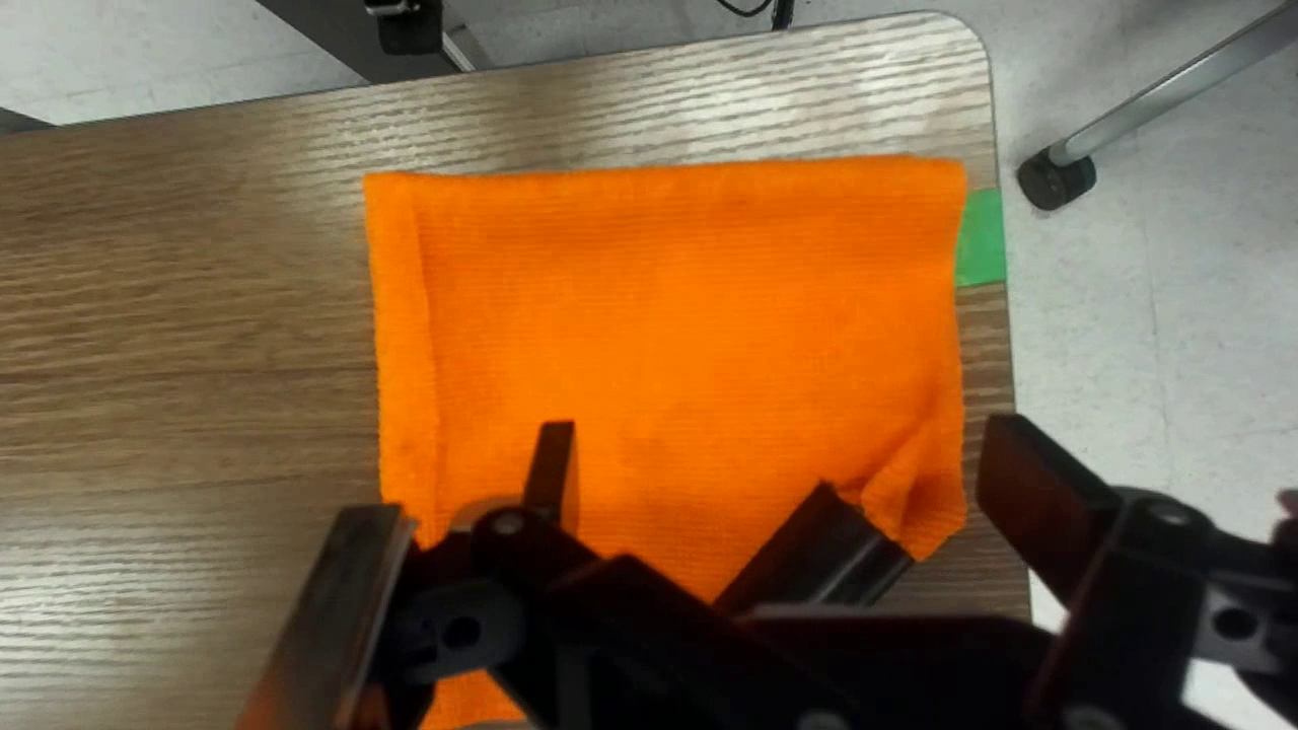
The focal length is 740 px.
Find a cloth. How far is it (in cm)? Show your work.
Location: (701, 310)
Edges: (379, 392), (960, 373)
Span in the image = sqrt((960 - 379)^2 + (392 - 373)^2) = 581 px
Real span: about 15.5 cm
Depth = focal length * real span / span in the image = 740 * 15.5 / 581 = 19.7 cm
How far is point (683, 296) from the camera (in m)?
0.20
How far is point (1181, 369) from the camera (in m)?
0.87
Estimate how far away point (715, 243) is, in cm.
19.7
